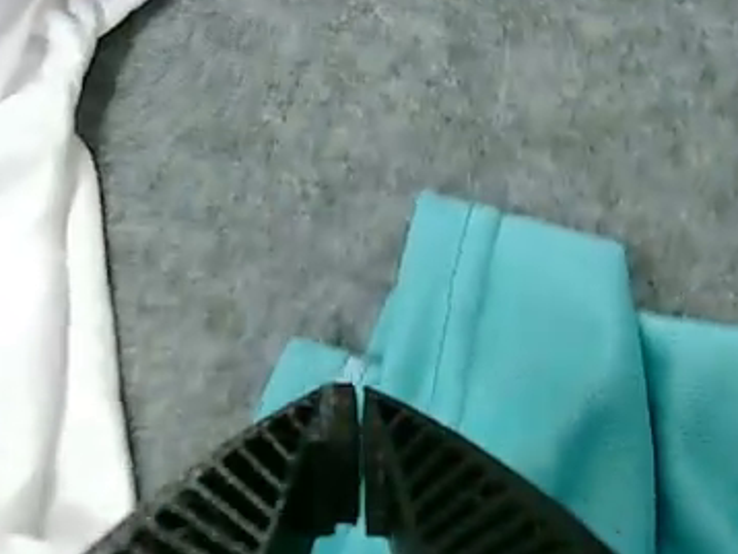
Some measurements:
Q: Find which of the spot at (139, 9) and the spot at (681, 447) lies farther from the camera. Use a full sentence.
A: Looking at the spot at (139, 9) and the spot at (681, 447), the one further back is the spot at (139, 9).
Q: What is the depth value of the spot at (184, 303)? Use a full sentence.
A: In this image, the depth of the spot at (184, 303) is roughly 8.7 in.
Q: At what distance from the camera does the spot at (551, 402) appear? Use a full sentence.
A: The camera is separated from the spot at (551, 402) by 7.6 in.
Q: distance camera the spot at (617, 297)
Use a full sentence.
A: The depth of the spot at (617, 297) is 7.9 in.
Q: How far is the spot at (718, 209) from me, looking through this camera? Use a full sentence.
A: The camera's distance to the spot at (718, 209) comes out to 8.4 in.
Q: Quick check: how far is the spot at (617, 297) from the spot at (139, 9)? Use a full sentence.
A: The spot at (617, 297) and the spot at (139, 9) sit about 5.6 in from each other.
